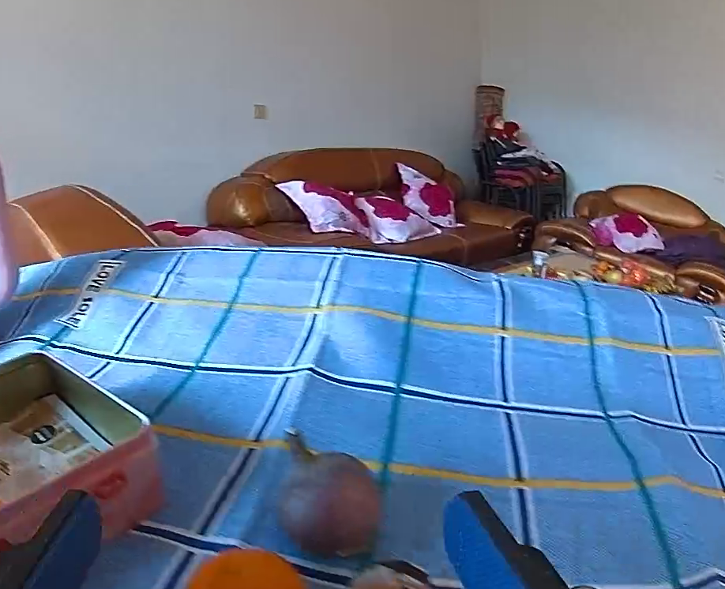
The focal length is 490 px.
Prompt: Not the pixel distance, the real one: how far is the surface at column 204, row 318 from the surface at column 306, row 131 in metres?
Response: 2.80 m

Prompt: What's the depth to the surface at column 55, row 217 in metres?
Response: 1.09 m

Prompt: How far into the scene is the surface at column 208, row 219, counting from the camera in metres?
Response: 2.52 m

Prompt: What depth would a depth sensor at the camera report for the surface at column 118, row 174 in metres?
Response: 2.17 m

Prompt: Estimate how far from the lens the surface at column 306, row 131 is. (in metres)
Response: 2.98 m

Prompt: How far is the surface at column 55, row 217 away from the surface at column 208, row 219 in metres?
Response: 1.44 m

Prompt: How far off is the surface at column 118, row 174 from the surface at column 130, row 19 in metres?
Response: 0.85 m

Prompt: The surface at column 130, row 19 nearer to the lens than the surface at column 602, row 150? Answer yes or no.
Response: yes

